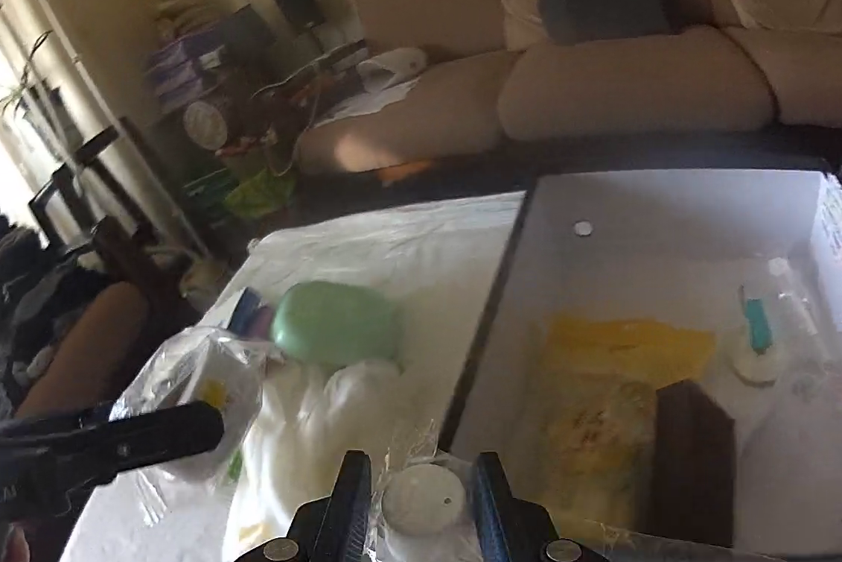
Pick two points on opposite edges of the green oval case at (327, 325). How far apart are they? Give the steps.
Physical span ≈ 13.1 cm
Endpoints: (273, 318), (402, 337)
Span in the image = √((402 - 273)² + (337 - 318)²) = 130 px
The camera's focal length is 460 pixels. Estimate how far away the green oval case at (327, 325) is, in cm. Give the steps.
Distance from the camera = focal length × physical span / span in the image = 460 × 13.1 / 130 = 46.4 cm
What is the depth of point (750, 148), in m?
0.734
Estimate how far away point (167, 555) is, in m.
0.388
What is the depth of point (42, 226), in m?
1.156
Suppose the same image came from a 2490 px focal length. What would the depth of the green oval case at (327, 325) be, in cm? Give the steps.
Distance from the camera = focal length × physical span / span in the image = 2490 × 13.1 / 130 = 250.9 cm
